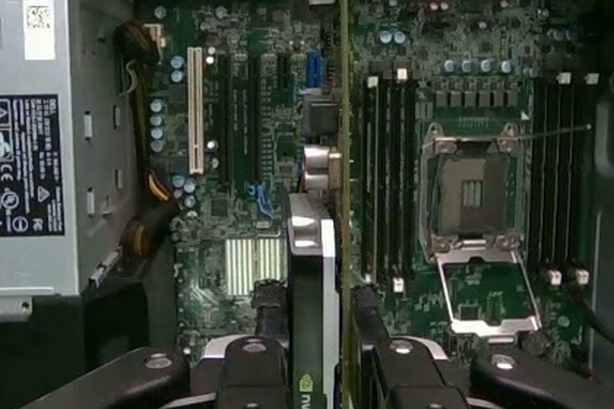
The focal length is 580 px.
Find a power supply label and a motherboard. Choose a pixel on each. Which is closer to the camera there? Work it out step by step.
Power supply label: at (2, 138), depth ≈ 25.5 cm
Motherboard: at (474, 92), depth ≈ 40.9 cm
Comparison: 25.5 < 40.9
Answer: power supply label
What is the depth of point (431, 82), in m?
0.41
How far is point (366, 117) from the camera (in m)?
0.41
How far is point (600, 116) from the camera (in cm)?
41.5
